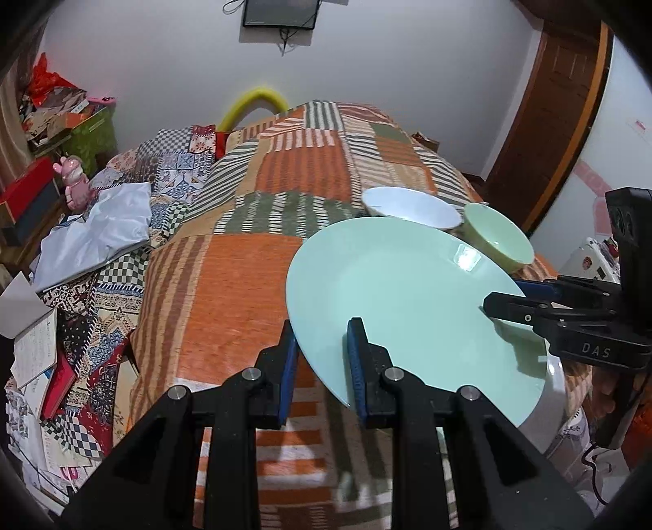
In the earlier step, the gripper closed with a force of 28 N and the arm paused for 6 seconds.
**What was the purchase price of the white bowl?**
The photo cannot tell.

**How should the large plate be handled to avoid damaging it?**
Grip the rim gently and move slowly.

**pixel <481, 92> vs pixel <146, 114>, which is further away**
pixel <481, 92>

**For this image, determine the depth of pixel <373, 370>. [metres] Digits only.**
0.082

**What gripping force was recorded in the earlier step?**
The recorded gripping force was 28 N.

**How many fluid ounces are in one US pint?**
16 US fluid ounces.

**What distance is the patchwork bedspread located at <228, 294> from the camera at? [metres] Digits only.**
0.232

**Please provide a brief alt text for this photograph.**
Black robotic grippers are positioned near dishes above a bed with a striped patchwork cover.

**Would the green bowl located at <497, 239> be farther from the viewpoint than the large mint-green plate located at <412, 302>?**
Yes.

